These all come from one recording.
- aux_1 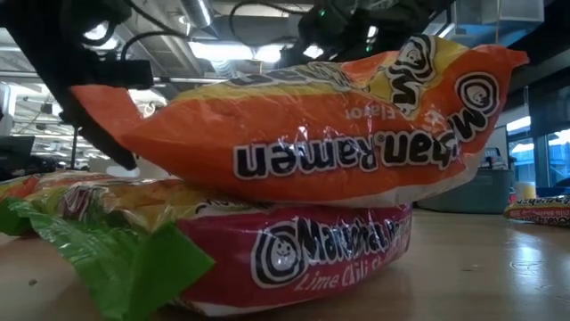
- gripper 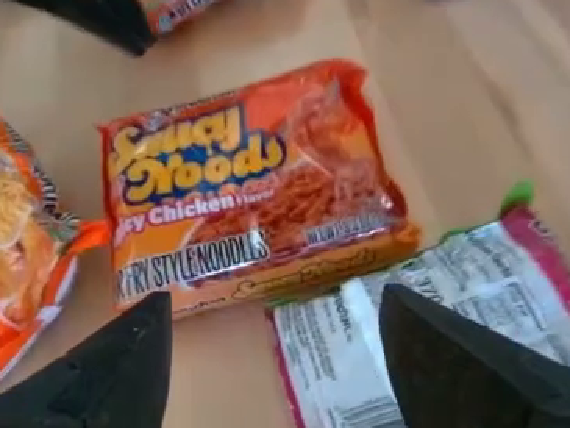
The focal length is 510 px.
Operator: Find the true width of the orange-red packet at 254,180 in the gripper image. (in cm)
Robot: The orange-red packet at 254,180 in the gripper image has a width of 12.2 cm.
